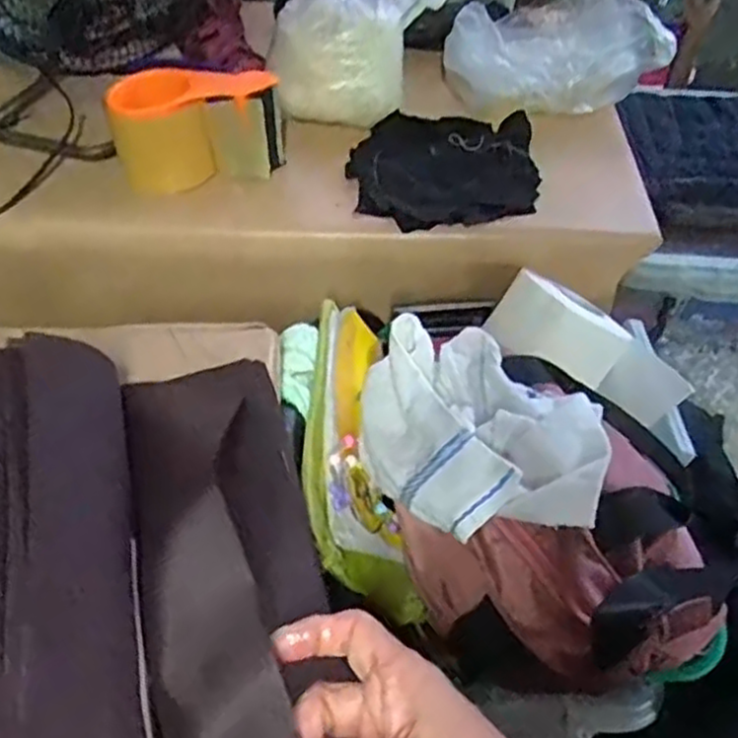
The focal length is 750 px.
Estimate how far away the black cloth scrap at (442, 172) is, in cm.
71.5
